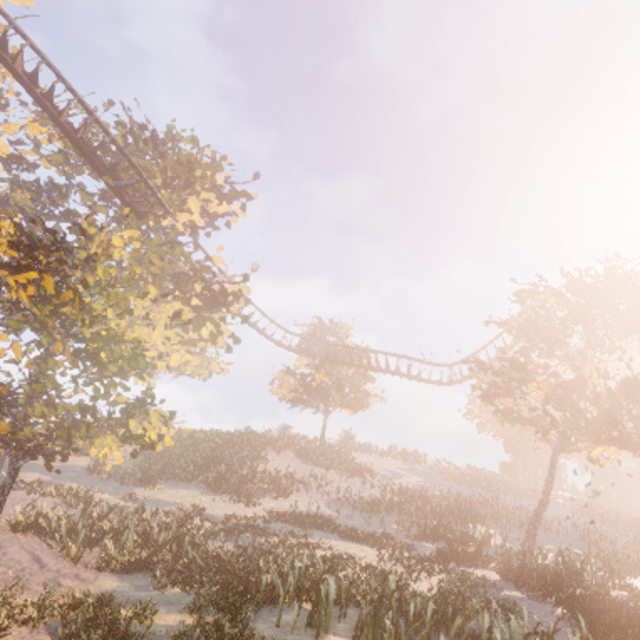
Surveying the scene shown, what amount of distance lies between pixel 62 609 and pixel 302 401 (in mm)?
37400

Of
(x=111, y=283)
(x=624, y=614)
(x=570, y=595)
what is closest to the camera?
(x=111, y=283)

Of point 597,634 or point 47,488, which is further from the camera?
point 47,488

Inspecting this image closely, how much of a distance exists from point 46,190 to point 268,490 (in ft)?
68.8

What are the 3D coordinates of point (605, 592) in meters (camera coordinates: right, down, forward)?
(11.86, 11.16, 21.14)

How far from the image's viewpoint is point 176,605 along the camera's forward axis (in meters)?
12.7

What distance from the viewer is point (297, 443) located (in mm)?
52621

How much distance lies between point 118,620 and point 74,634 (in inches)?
69.5

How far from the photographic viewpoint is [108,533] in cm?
1696

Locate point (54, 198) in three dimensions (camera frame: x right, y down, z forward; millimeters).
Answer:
(-12691, -6074, 28206)

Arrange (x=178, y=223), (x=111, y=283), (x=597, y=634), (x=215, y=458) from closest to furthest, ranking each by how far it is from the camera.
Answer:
(x=111, y=283)
(x=597, y=634)
(x=178, y=223)
(x=215, y=458)

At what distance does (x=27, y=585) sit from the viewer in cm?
1315

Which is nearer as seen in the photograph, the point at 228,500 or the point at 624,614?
the point at 624,614

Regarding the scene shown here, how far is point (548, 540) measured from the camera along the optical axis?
103 ft

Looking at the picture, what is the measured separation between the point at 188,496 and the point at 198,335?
844cm

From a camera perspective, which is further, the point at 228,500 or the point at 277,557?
the point at 228,500

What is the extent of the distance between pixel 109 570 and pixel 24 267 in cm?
859

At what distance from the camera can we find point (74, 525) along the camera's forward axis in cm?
1699

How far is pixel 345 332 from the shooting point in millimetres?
50051

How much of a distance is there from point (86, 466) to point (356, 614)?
24.3 meters

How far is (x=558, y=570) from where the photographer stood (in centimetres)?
2253

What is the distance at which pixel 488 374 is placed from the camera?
26.6 m

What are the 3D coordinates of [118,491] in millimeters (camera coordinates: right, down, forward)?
(-8908, 7772, 26606)
